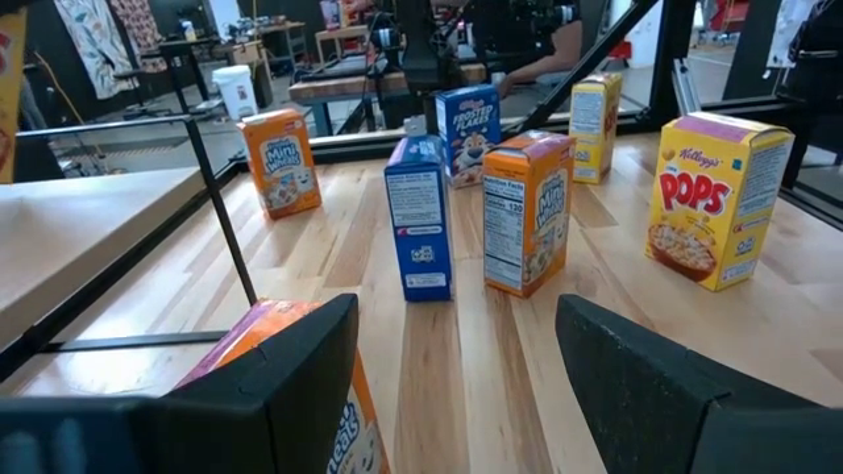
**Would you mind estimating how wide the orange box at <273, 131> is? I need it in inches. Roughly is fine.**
3 in

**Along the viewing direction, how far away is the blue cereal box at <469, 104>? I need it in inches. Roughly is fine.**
21 in

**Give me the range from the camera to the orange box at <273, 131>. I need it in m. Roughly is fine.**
0.52 m

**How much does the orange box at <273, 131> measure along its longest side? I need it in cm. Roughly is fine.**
13 cm

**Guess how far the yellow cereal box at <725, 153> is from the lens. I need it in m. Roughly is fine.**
0.30 m

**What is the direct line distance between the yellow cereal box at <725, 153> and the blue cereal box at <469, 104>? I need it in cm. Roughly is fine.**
31 cm

